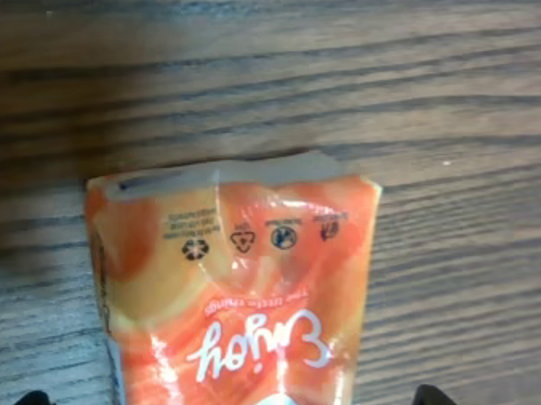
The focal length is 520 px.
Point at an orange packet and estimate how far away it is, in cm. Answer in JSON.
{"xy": [229, 239], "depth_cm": 8.9}
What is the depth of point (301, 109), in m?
0.11
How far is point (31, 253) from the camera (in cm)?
11.0
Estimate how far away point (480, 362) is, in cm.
15.4
